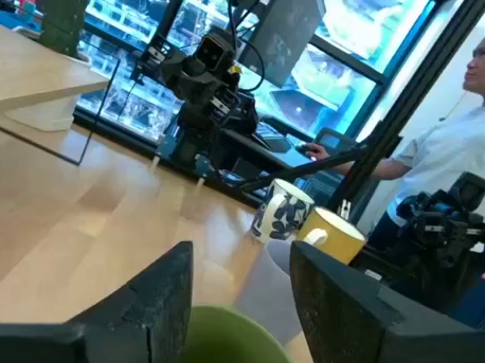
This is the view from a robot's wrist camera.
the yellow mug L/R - right
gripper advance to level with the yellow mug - 0.366 meters
